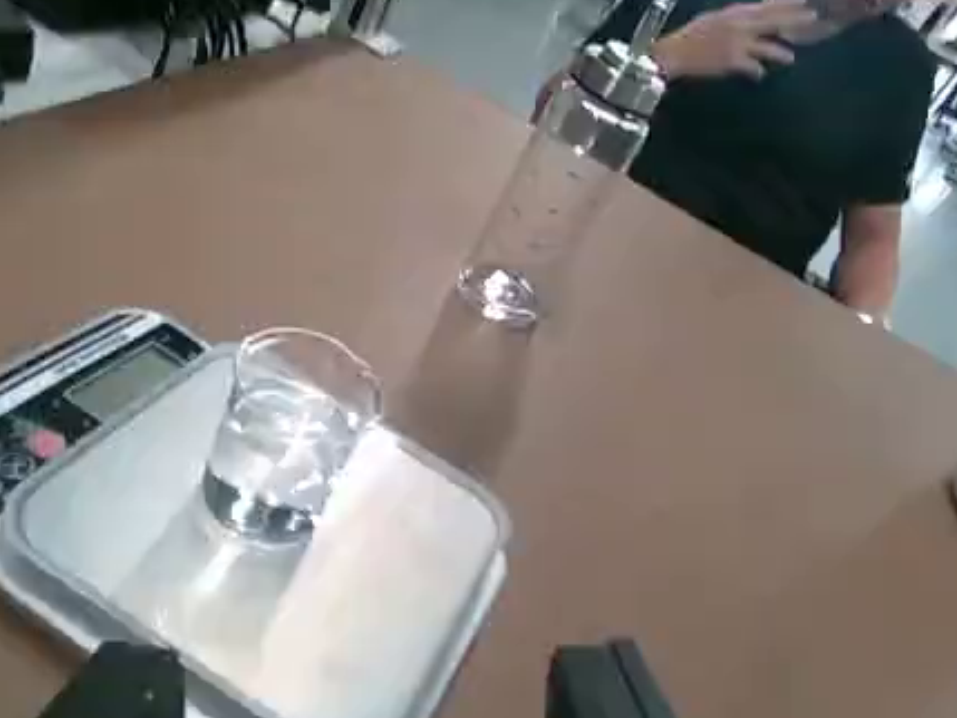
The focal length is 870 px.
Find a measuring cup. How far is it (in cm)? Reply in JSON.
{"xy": [282, 435], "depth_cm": 27.6}
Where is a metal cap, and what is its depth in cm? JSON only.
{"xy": [619, 76], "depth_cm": 46.2}
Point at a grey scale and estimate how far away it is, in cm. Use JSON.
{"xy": [208, 538], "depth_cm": 29.8}
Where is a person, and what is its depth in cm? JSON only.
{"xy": [810, 65], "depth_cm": 117.1}
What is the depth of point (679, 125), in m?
1.24
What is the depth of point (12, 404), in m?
0.32
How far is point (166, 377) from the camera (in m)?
0.36
